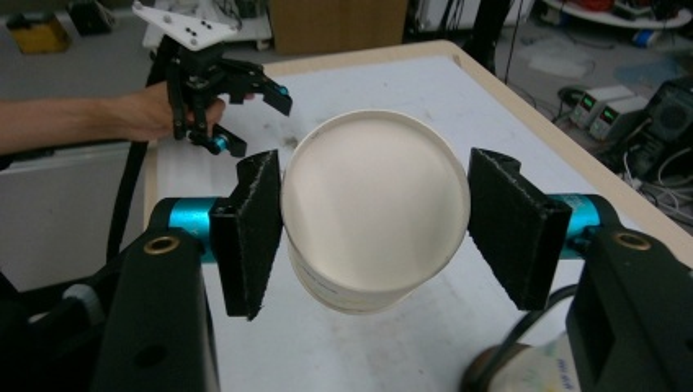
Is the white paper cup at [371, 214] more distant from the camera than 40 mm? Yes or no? yes
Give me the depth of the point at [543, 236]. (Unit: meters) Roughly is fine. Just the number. 0.07
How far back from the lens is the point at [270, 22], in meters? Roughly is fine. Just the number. 1.89
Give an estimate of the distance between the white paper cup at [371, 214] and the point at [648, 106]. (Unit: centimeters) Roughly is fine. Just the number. 172
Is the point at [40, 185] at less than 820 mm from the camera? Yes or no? no
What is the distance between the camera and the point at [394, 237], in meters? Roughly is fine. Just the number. 0.10
